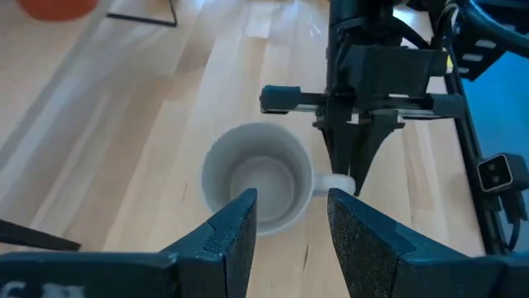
Prompt: How far does the hand have to reach forward to get level with the white mug?
Response: 17.2 cm

Prompt: What's the sideways correction so the jaws line up with the white mug?
Response: 2.0 cm to the left

